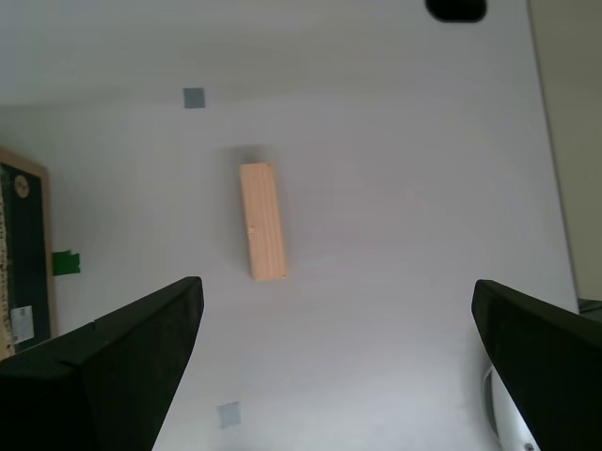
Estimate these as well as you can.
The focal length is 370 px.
[request] How wide is the wooden block at pixel [258, 180], so I know how far to open the claw?
(a) 0.9 cm
(b) 3.4 cm
(c) 1.4 cm
(d) 2.2 cm
[reply] b
[request] Give me a length estimate for the wooden block at pixel [258, 180].
(a) 12.3 cm
(b) 6.3 cm
(c) 3.2 cm
[reply] a
